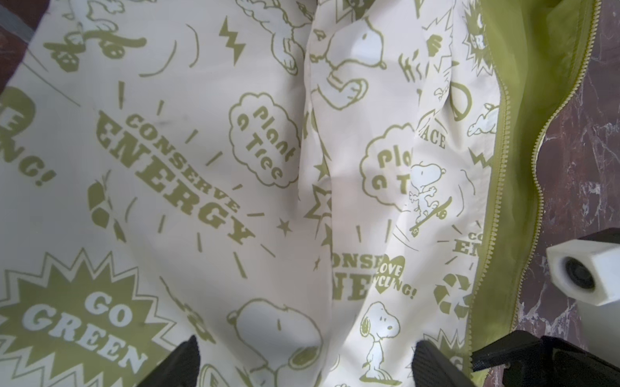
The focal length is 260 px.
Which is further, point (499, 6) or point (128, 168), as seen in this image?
point (499, 6)

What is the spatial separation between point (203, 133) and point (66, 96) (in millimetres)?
58

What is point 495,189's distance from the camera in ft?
0.748

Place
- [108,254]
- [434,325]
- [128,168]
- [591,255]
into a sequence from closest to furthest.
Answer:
[128,168] → [108,254] → [591,255] → [434,325]

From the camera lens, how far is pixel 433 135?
0.211m

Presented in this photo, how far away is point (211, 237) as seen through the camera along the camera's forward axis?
0.106 metres

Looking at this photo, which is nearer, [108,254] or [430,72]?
[108,254]

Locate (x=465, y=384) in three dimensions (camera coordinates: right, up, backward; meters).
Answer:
(0.045, -0.052, -0.075)

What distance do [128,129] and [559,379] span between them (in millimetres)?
297

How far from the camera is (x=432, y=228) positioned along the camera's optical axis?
0.217 m

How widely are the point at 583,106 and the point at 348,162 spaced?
51.1 cm

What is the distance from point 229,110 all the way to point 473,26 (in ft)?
0.603

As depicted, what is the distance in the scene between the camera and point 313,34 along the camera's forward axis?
134 mm

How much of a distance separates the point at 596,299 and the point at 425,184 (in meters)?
0.118

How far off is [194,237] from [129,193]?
2.9 cm

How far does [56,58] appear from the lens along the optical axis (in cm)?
11.1

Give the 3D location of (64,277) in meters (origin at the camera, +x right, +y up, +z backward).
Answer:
(-0.108, -0.035, -0.113)

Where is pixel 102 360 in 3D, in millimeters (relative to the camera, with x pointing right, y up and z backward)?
(-97, -73, -119)

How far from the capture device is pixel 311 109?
0.417ft

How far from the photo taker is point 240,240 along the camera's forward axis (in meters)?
0.112

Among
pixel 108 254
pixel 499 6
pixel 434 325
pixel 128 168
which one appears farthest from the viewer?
pixel 499 6

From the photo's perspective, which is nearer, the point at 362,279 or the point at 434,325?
the point at 362,279

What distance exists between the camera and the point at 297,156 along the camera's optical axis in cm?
14.5
